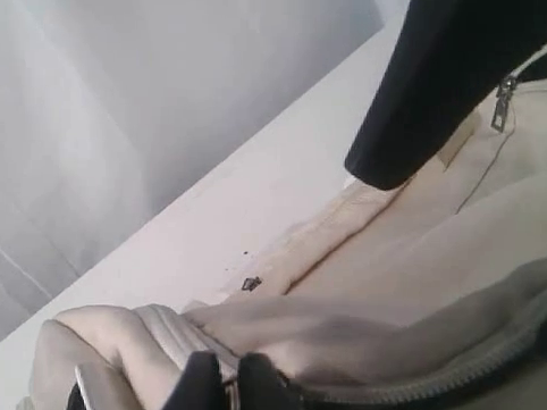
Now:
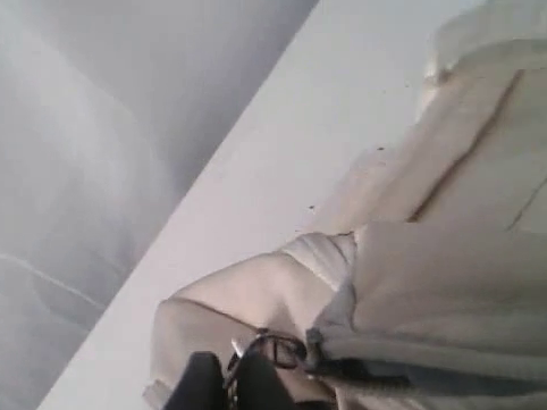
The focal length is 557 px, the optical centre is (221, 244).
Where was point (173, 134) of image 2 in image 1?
[157, 165]
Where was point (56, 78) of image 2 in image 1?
[62, 93]
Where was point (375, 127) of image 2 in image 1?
[318, 198]
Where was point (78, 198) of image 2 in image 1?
[57, 198]
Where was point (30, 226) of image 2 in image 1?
[6, 212]
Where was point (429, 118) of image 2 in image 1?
[344, 198]
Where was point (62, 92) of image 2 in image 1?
[65, 105]
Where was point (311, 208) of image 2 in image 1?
[245, 254]
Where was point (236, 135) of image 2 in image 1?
[212, 179]
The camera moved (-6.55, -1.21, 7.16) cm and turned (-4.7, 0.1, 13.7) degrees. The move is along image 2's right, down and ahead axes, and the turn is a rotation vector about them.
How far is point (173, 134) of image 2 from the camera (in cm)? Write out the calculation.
Same point in image 1: (157, 165)
Lens distortion: small
Corrected for the turn = (157, 165) rotated by (4.7, -0.1, -13.7) degrees = (133, 136)
Shift in x = 133 - 173 = -40 px
Pixels from centre = 133 - 221 = -88 px
Depth = (focal length * move right - pixels from centre * move ahead) / shift = (557 * (-6.55) - (-88) * 7.16) / (-40) = (-3648.35 - (-630.08)) / (-40) = -3018.27 / (-40) = 75.5 cm
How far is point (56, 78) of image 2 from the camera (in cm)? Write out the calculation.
Same point in image 1: (62, 93)
Lens distortion: small
Corrected for the turn = (62, 93) rotated by (4.7, -0.1, -13.7) degrees = (20, 87)
Shift in x = 20 - 56 = -36 px
Pixels from centre = 20 - 221 = -201 px
Depth = (focal length * move right - pixels from centre * move ahead) / shift = (557 * (-6.55) - (-201) * 7.16) / (-36) = (-3648.35 - (-1439.16)) / (-36) = -2209.19 / (-36) = 61.4 cm
